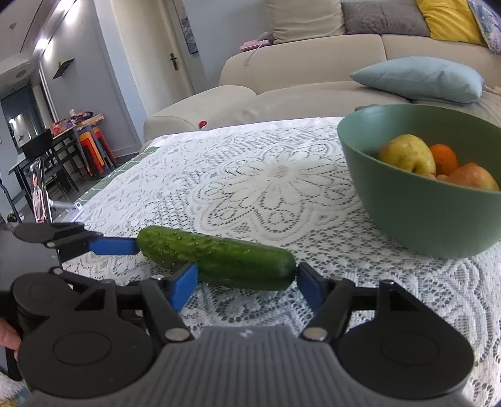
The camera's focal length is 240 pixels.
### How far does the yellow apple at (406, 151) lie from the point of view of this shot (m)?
Depth: 0.171 m.

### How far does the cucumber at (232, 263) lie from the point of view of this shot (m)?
Depth: 0.138 m.

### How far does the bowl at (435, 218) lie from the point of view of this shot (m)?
Depth: 0.102 m.

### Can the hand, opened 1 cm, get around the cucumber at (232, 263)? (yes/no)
No

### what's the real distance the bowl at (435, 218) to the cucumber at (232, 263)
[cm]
~12.5 cm

